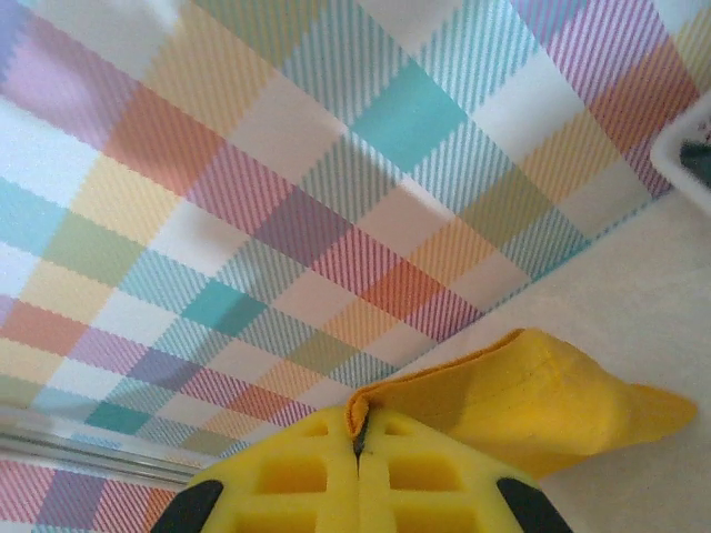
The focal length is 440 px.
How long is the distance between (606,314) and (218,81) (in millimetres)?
488

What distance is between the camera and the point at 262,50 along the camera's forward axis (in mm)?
385

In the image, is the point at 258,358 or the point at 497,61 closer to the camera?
the point at 497,61

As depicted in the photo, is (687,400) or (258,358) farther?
(258,358)

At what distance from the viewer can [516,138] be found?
469mm

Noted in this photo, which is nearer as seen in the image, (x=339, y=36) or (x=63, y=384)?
(x=339, y=36)

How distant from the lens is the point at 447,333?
0.68 metres

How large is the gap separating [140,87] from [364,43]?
0.679 feet

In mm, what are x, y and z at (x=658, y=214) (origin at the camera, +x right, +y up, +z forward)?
(365, 63, 513)

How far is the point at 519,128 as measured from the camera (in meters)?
0.46

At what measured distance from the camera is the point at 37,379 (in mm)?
661

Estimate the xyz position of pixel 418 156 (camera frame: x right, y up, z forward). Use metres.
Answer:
(0.073, 0.121, 0.472)

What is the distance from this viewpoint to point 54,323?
0.58 metres

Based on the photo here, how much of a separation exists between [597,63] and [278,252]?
0.40m

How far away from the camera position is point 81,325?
1.943 ft

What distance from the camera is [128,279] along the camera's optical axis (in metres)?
0.55

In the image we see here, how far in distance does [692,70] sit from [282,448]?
22.04 inches
